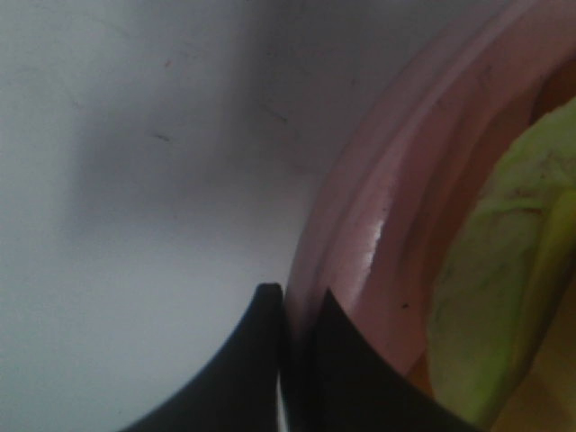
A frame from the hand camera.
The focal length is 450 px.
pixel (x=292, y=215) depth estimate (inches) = 7.5
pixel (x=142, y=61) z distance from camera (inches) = 5.9
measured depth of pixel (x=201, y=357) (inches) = 8.1
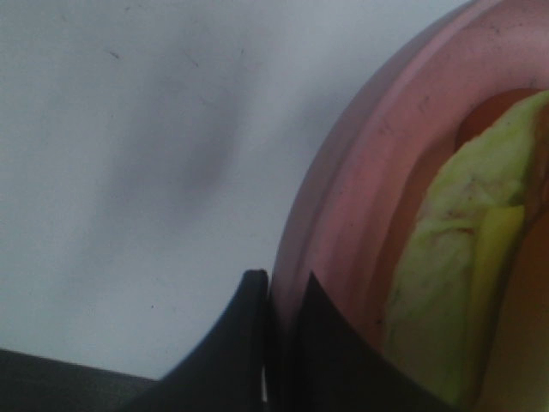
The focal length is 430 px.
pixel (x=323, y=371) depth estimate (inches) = 2.8
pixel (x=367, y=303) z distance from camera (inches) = 5.0
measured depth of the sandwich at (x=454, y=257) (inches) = 4.8
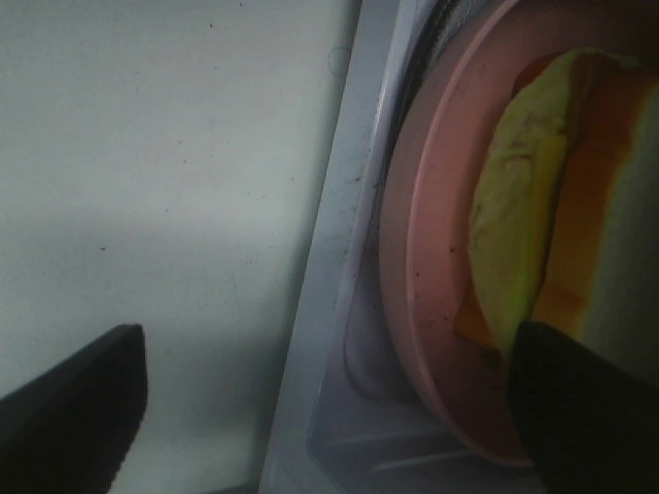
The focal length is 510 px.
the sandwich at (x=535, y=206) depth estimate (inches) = 8.3
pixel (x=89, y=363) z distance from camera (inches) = 3.7
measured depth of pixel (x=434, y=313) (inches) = 8.6
